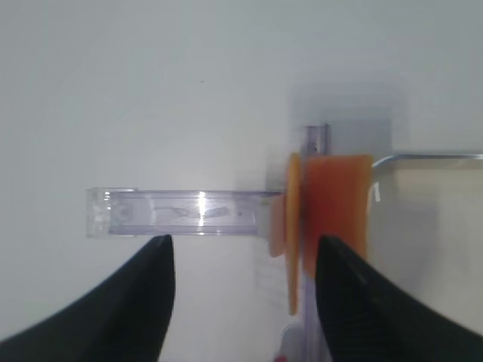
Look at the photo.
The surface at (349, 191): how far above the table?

9.3cm.

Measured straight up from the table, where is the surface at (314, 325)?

0.0cm.

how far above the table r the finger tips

16.5cm.

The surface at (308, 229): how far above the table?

7.6cm.

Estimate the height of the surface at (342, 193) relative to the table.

8.9cm.

